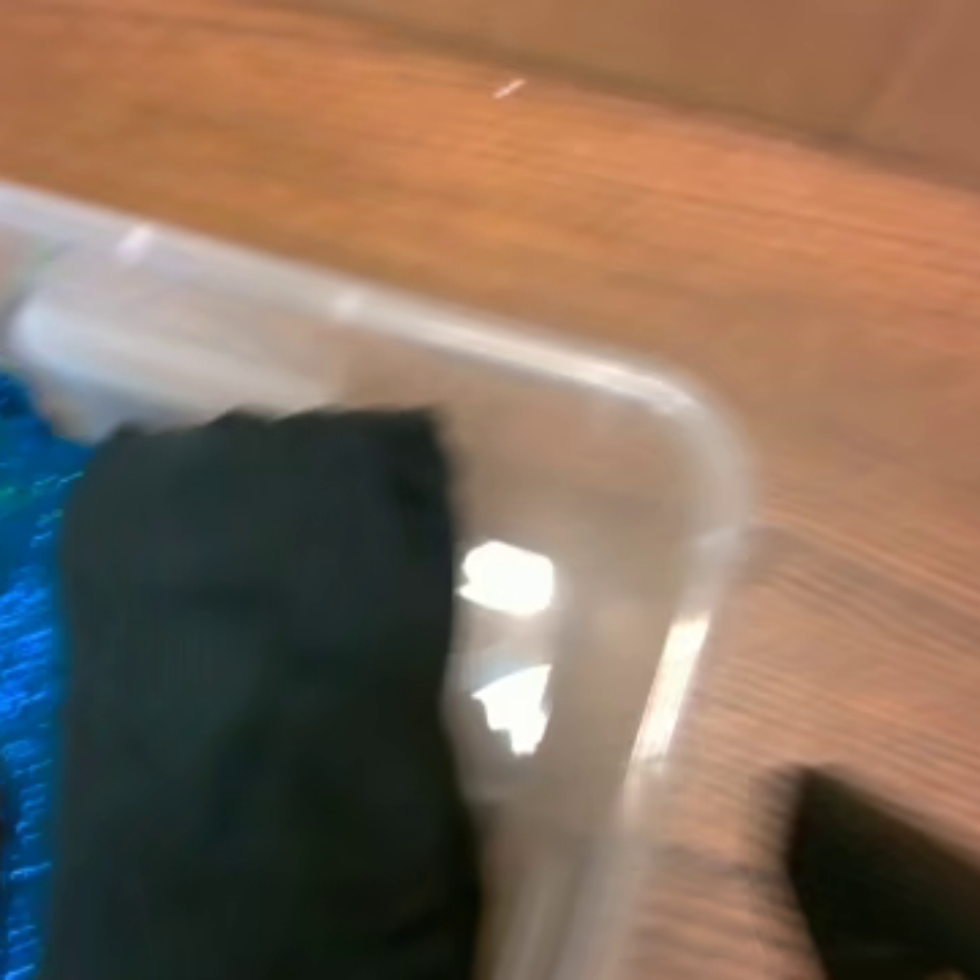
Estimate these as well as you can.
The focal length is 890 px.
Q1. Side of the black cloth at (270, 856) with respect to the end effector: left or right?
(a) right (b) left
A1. b

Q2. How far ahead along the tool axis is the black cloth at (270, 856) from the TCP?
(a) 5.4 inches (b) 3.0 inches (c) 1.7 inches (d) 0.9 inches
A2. b

